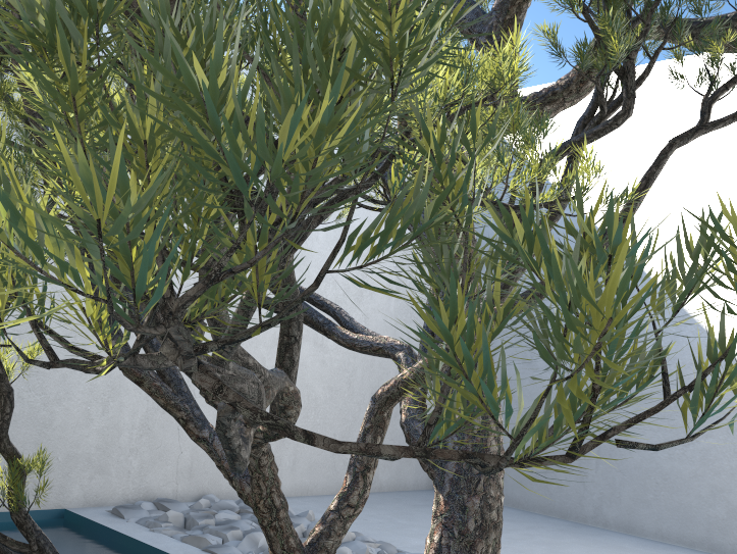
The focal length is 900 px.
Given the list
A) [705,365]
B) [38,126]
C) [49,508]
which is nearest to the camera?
[705,365]

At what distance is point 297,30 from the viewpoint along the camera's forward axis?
300 mm

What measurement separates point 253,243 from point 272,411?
1.10 metres

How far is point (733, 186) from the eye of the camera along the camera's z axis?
196 inches

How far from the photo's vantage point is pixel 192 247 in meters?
0.34

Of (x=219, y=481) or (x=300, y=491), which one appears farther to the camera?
(x=300, y=491)

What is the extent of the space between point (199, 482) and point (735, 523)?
113 inches

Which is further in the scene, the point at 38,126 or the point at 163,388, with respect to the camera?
the point at 163,388

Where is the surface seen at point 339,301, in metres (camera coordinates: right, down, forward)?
(-0.18, 0.15, 5.67)

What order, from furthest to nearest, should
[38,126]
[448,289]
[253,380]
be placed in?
[38,126] > [253,380] > [448,289]

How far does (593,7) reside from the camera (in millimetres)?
1575

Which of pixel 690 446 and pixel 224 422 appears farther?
pixel 690 446

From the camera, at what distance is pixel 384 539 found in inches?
172

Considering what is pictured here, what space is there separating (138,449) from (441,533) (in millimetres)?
3110

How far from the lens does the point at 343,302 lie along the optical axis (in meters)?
5.69

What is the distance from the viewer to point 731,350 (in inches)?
12.5

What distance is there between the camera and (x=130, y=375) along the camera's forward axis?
166 cm

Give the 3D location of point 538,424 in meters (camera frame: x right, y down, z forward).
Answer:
(0.05, 0.05, 0.29)

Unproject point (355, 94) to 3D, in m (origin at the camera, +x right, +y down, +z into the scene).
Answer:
(0.00, -0.05, 0.27)

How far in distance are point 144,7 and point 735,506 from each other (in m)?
4.99

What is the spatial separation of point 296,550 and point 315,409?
12.8ft

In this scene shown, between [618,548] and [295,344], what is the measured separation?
3944 millimetres

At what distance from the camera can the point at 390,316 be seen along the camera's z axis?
5.98 m
